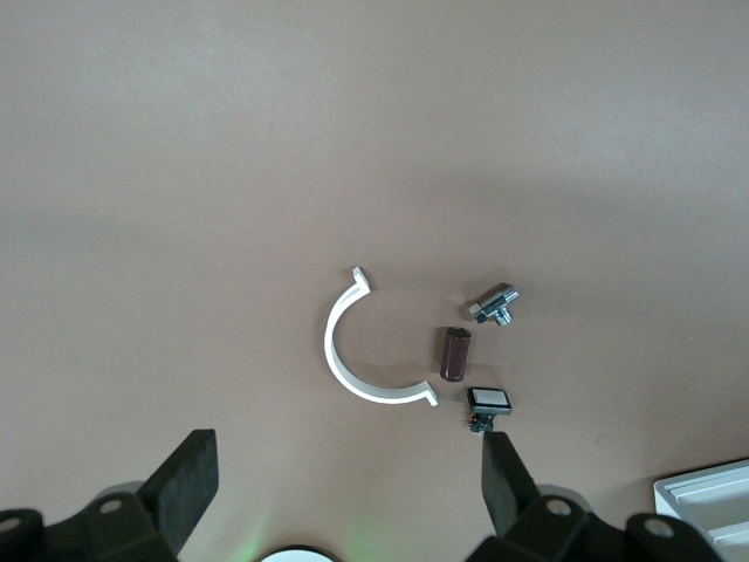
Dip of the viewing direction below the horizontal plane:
71°
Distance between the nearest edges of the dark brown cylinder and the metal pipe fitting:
0.02 metres
